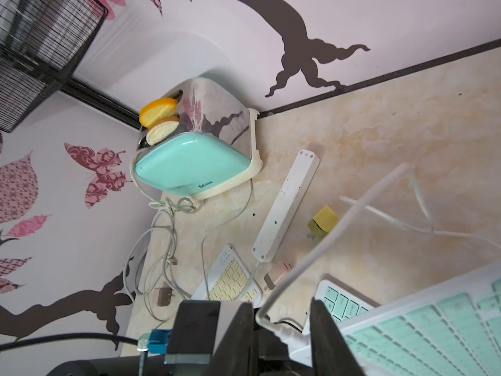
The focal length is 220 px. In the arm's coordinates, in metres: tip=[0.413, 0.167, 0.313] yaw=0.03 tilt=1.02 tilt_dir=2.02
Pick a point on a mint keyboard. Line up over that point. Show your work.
Mint keyboard: pixel (457, 343)
Spot straight below the gripper: (393, 302)
Gap right in the picture ≈ 0.062 m
Gap up in the picture ≈ -0.024 m
Picture right, in the arm's axes = (cos(yaw), sin(yaw)) = (cos(0.03), sin(0.03)) = (1.000, 0.030)
Picture up, in the arm's axes = (-sin(yaw), cos(yaw)) = (-0.030, 1.000)
Move = gap right × picture right + gap up × picture up = 0.062 × (1.000, 0.030) + (-0.024) × (-0.030, 1.000) = (0.063, -0.022) m
Goal = tip + move = (0.413, 0.167) + (0.063, -0.022) = (0.476, 0.145) m
Distance to move = √(0.063² + (-0.022)²) = 0.067 m
Lined up already (within 0.02 m)? 0.067 ≥ 0.02, so no
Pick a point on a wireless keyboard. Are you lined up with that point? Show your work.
Wireless keyboard: pixel (227, 275)
Spot straight below the gripper: (393, 302)
Gap right in the picture ≈ -0.335 m
Gap up in the picture ≈ 0.046 m
Picture right, in the arm's axes = (cos(yaw), sin(yaw)) = (cos(0.03), sin(0.03)) = (1.000, 0.030)
Picture up, in the arm's axes = (-sin(yaw), cos(yaw)) = (-0.030, 1.000)
Move = gap right × picture right + gap up × picture up = -0.335 × (1.000, 0.030) + 0.046 × (-0.030, 1.000) = (-0.336, 0.036) m
Goal = tip + move = (0.413, 0.167) + (-0.336, 0.036) = (0.077, 0.203) m
Distance to move = √((-0.336)² + 0.036²) = 0.338 m
Lined up (within 0.02 m)? 0.338 ≥ 0.02, so no
